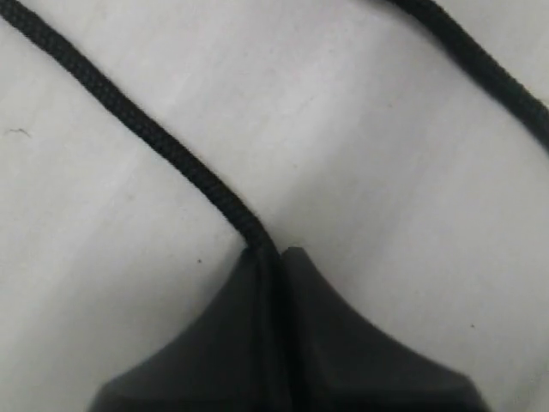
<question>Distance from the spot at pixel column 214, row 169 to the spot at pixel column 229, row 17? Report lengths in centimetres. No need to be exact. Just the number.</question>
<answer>4</answer>
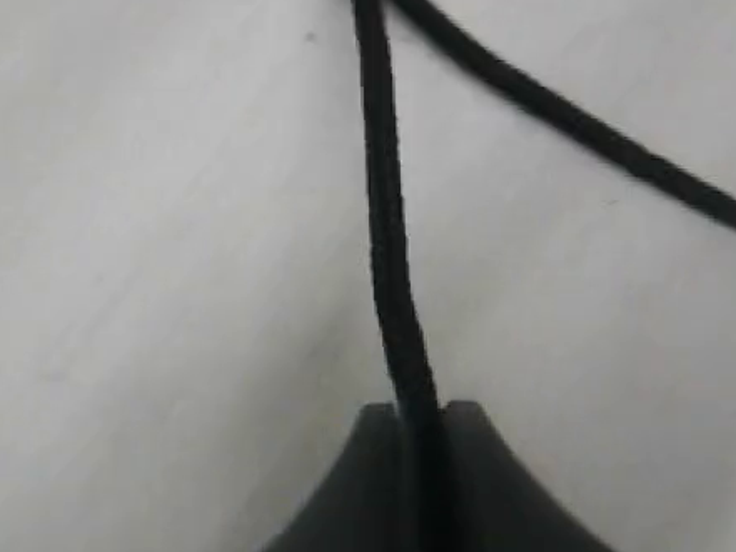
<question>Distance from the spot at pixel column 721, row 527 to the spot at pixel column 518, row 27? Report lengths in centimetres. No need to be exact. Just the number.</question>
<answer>13</answer>
